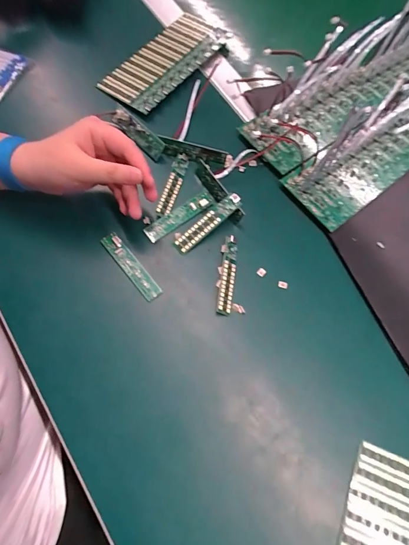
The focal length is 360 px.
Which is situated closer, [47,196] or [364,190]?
[47,196]

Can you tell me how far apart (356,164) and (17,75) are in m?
0.451

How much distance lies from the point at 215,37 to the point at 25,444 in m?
0.587

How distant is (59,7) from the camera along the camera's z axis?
48.7 centimetres

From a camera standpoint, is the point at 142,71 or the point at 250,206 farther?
the point at 142,71

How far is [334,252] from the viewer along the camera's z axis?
39.3 cm

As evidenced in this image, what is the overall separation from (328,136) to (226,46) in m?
0.204

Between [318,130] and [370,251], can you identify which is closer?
[370,251]

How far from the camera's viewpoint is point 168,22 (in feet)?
1.718

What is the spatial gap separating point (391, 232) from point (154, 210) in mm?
263

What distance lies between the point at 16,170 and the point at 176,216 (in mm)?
161

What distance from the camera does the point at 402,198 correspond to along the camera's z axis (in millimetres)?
407

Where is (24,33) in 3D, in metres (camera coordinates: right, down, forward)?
(-0.266, -0.354, 0.527)

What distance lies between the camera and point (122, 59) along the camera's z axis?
1.555ft

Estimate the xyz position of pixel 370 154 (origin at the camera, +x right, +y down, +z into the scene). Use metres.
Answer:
(0.203, -0.144, 0.435)

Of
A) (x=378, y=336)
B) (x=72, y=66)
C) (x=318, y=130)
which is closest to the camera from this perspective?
(x=378, y=336)

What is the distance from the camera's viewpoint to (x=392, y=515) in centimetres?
30.2

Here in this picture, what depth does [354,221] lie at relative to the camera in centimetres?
40.0

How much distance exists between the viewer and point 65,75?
0.515 m

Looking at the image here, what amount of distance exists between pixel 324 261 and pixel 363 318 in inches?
2.81

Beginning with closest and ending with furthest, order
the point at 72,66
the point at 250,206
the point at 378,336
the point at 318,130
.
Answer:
the point at 378,336 < the point at 250,206 < the point at 318,130 < the point at 72,66

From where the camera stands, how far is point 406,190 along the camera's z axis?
41.2cm

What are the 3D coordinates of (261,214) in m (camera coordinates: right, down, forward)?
(0.065, -0.066, 0.405)
